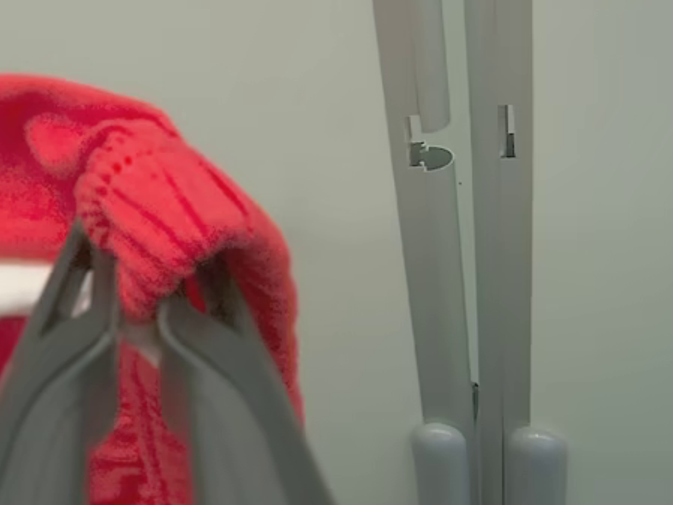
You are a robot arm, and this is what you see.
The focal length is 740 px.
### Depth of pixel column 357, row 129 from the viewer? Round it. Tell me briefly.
19 inches.

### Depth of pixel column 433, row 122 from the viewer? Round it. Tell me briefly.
19 inches.

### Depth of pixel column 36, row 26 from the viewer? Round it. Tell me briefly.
18 inches.

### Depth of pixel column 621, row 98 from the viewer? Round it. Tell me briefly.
18 inches.

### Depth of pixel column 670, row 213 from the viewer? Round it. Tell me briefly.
20 inches.

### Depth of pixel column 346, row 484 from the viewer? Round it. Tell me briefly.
26 inches.

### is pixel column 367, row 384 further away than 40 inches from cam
No.

